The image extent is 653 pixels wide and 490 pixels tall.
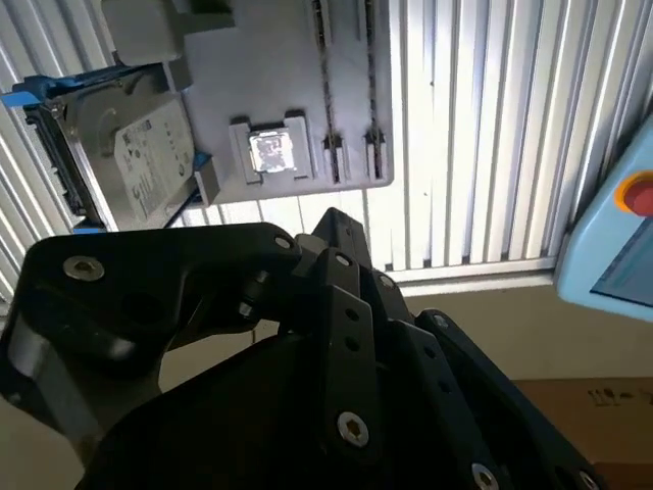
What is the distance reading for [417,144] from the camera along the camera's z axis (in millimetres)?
356

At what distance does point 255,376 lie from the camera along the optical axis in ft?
0.24

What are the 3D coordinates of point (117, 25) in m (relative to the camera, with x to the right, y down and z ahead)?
(-0.096, -0.101, 0.184)

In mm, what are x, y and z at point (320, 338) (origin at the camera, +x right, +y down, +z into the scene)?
(-1, 19, 81)

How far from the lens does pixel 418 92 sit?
0.33 meters

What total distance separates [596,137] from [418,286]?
0.21m

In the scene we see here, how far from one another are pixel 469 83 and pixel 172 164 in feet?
0.81

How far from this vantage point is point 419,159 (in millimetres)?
363

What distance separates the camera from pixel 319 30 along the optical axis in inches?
11.67

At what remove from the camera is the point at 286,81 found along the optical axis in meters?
0.32

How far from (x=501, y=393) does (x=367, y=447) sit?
0.150 ft

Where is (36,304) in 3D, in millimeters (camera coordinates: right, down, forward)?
(-47, 10, 65)

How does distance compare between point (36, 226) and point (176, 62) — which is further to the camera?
point (36, 226)

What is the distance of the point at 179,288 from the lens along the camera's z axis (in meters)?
0.08

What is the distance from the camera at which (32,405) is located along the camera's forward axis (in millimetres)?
71

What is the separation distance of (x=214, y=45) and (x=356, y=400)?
0.32 meters

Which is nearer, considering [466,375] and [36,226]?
[466,375]

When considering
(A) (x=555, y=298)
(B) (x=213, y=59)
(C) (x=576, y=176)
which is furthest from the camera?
(A) (x=555, y=298)

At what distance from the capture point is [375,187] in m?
0.37

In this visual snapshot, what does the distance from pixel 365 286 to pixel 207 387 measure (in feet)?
0.21

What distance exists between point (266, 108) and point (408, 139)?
4.92 inches

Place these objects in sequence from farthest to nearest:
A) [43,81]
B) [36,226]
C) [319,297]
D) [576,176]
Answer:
[36,226] > [576,176] > [43,81] > [319,297]

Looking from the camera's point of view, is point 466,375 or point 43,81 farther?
point 43,81
